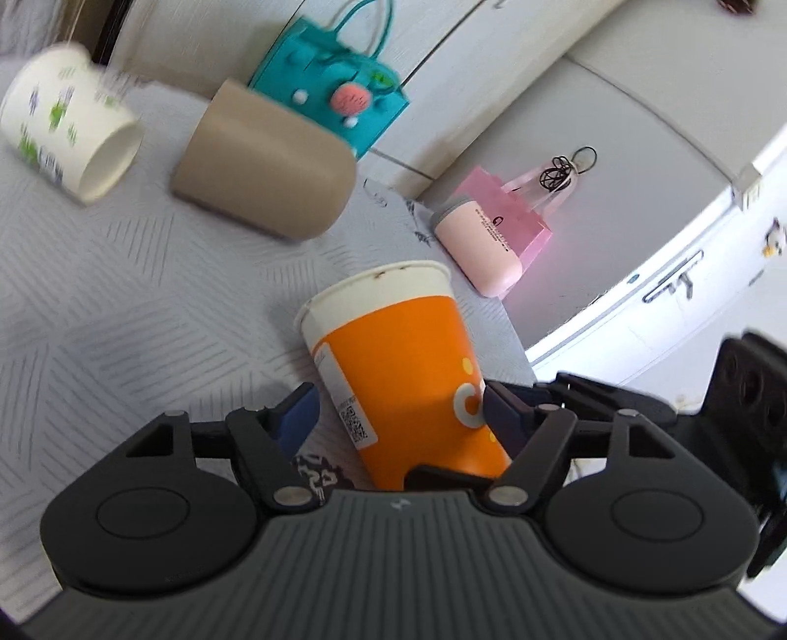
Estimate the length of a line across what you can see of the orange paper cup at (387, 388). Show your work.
Physical size ≈ 6.7 cm
Edge pixels: (335, 406), (476, 359)
Apparent size = sqrt((476 - 335)^2 + (406 - 359)^2) = 149 px
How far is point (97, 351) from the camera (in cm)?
11.3
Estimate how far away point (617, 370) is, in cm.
118.7
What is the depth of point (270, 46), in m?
0.61
